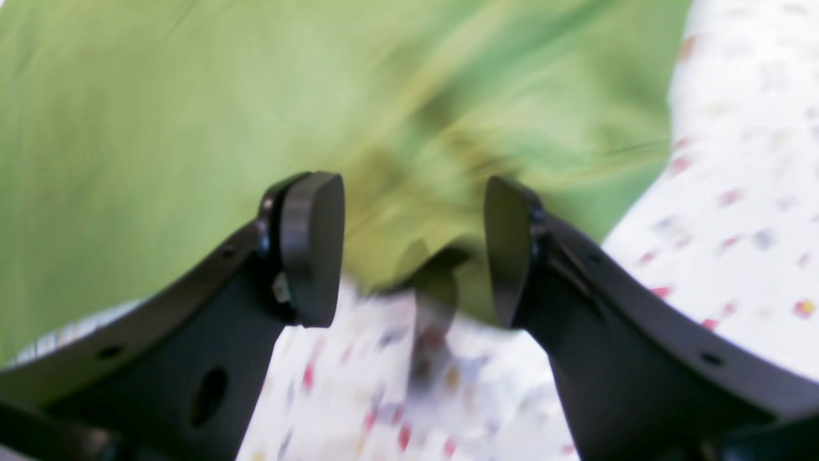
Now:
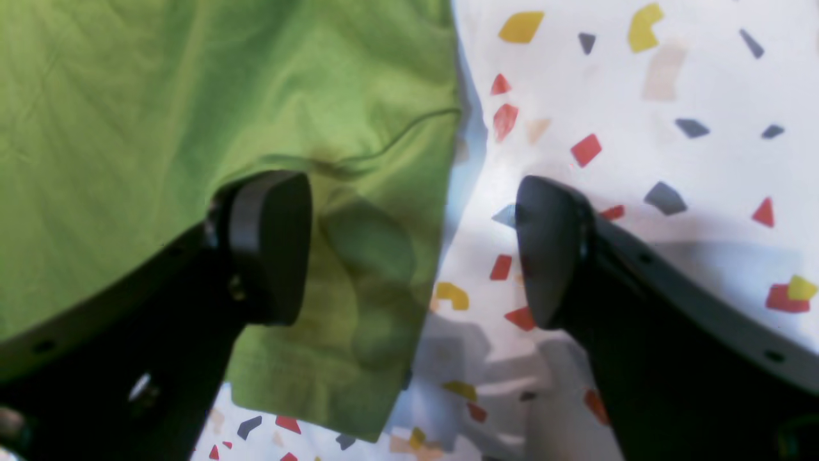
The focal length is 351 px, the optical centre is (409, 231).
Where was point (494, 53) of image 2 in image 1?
[675, 131]
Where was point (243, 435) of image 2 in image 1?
[384, 344]
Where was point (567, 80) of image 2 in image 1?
[716, 161]
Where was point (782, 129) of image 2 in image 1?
out of view
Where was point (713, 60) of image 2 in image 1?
[796, 177]
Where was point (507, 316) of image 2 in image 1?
hidden
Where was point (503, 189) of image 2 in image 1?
[656, 213]
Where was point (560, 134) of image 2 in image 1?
[702, 191]
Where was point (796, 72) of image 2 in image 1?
out of view
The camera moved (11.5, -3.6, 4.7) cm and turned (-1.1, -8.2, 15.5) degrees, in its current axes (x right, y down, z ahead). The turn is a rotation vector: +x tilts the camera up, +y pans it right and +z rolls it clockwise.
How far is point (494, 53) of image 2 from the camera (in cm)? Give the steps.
Same point in image 1: (675, 131)
Lens distortion: small
Corrected for the turn = (675, 131) rotated by (1.1, 8.2, -15.5) degrees = (722, 26)
Parallax in x = 722 − 494 = 228 px
Pixels from centre = 722 − 409 = 313 px
Depth = (focal length × move right − pixels from centre × move ahead) / parallax = (351 × 11.5 − 313 × 4.7) / 228 = (4036.5 − 1471.1) / 228 = 2565.4 / 228 = 11.3 cm
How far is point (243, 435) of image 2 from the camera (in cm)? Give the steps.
Same point in image 1: (384, 344)
Lens distortion: small
Corrected for the turn = (384, 344) rotated by (1.1, 8.2, -15.5) degrees = (464, 333)
Parallax in x = 464 − 243 = 221 px
Pixels from centre = 464 − 409 = 55 px
Depth = (focal length × move right − pixels from centre × move ahead) / parallax = (351 × 11.5 − 55 × 4.7) / 221 = (4036.5 − 258.5) / 221 = 3778 / 221 = 17.1 cm
